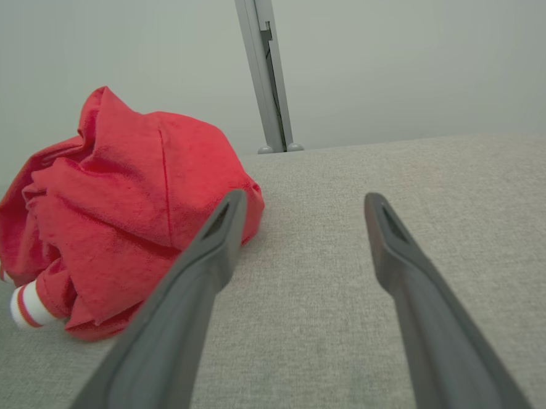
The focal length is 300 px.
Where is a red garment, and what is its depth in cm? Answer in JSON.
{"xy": [114, 195], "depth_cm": 17.4}
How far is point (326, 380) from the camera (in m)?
0.155
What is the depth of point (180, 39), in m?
0.584
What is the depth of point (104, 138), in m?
0.173
